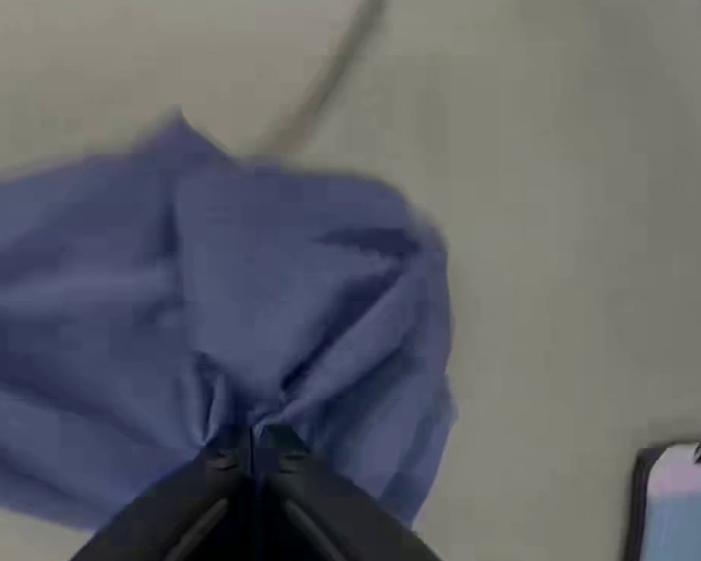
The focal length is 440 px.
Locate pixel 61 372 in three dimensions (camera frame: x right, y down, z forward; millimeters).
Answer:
(-101, 35, 130)

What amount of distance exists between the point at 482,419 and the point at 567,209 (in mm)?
114

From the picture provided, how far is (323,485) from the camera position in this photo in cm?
8.7

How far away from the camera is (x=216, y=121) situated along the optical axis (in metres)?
0.216

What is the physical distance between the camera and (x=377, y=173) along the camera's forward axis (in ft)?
0.681

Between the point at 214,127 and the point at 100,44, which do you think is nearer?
the point at 214,127

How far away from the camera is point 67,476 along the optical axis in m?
0.120

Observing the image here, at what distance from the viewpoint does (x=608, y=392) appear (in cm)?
17.0

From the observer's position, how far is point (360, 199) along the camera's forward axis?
196 millimetres

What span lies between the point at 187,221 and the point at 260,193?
0.041 meters

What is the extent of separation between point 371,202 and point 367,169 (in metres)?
0.022

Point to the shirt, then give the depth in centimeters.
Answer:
(76, 316), 13.8 centimeters

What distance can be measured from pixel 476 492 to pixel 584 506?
0.050 m

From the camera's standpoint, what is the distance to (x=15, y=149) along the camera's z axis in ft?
0.669

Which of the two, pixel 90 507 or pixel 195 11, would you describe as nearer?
pixel 90 507

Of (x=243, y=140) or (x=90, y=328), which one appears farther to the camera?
(x=243, y=140)

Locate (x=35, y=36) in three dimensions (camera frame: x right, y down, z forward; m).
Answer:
(-0.251, -0.204, 0.256)

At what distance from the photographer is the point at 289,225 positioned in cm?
18.0
